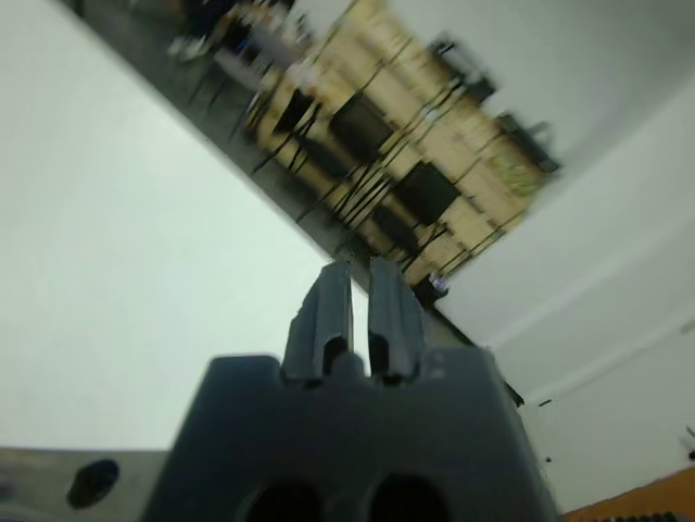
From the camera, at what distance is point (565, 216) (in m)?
2.34

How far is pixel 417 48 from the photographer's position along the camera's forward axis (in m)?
2.50

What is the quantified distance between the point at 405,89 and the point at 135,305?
2862 millimetres

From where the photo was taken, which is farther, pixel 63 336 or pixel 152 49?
pixel 152 49

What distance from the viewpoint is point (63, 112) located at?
36.2 cm

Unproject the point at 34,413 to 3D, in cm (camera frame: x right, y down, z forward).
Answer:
(-19.0, 7.9, 18.2)

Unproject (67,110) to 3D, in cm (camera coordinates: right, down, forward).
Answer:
(-34.4, -20.0, 37.1)

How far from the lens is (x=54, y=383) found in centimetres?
19.9

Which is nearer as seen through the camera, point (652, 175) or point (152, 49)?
point (652, 175)

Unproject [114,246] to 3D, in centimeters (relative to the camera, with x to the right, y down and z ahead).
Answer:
(-22.3, -3.0, 29.3)

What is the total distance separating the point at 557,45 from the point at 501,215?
4.198 feet

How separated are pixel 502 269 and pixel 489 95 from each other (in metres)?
1.30

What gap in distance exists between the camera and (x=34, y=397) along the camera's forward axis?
0.19 metres

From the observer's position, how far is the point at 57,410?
7.52 inches

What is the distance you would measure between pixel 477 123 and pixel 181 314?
2.73 metres

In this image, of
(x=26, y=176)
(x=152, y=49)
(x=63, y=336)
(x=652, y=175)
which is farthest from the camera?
(x=152, y=49)

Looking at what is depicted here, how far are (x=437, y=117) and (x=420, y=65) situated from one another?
41.6 cm

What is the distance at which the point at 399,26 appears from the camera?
2492 mm

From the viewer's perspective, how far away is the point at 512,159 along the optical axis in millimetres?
2468

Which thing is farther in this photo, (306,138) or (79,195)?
(306,138)

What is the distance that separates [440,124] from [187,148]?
2.50 m

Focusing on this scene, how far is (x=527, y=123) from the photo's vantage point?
2.46 meters

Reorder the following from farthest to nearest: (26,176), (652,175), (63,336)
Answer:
(652,175) → (26,176) → (63,336)
